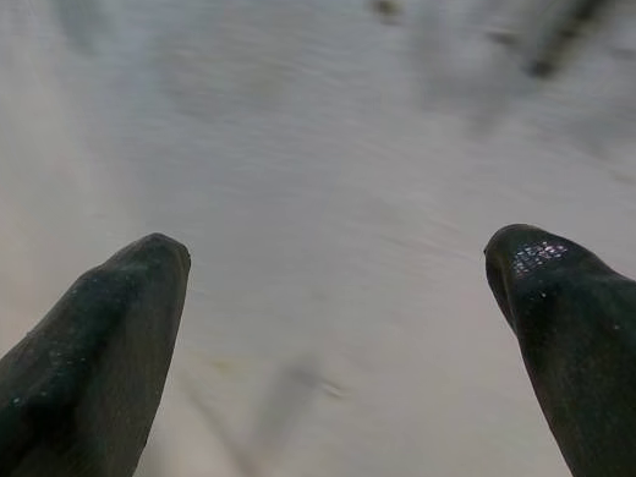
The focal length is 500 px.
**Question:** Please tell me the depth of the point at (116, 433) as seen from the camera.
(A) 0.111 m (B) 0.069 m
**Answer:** B

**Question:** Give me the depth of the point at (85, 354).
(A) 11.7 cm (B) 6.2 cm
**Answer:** B

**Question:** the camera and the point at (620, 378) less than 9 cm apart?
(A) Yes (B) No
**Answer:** A

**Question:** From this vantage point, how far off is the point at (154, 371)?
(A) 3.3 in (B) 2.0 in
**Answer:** A

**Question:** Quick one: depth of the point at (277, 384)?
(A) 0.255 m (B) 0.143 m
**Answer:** A

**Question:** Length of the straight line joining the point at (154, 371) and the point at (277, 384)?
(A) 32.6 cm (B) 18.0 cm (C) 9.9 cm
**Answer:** B

